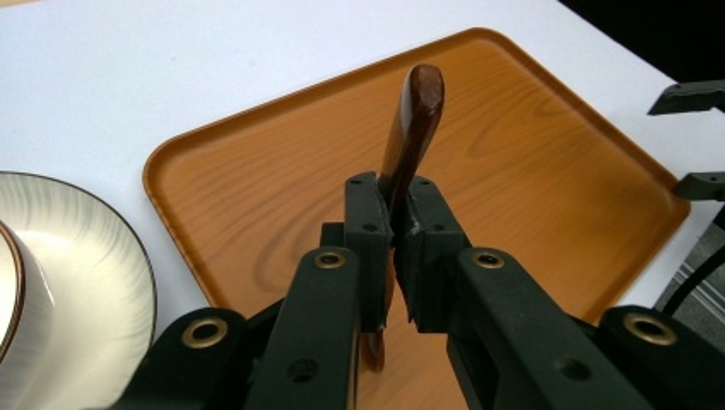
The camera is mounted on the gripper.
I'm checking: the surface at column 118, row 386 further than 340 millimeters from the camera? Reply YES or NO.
NO
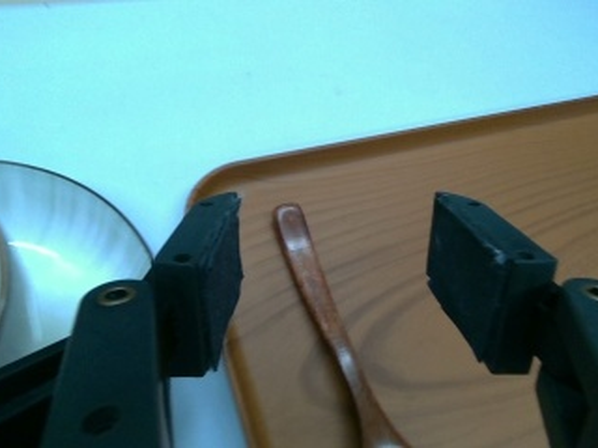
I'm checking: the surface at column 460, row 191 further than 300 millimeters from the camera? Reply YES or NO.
NO
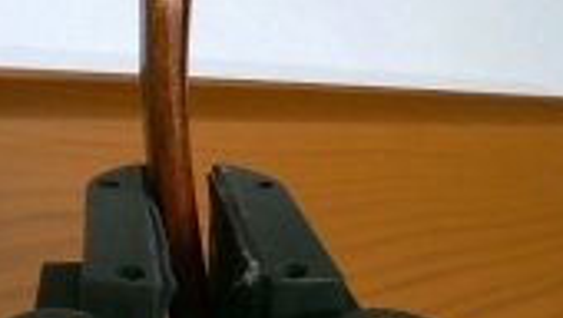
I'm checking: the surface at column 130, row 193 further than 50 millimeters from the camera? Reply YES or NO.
YES
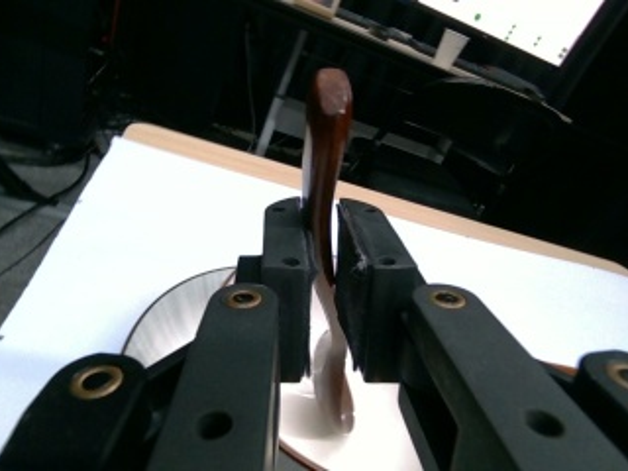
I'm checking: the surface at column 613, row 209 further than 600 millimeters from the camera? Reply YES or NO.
YES
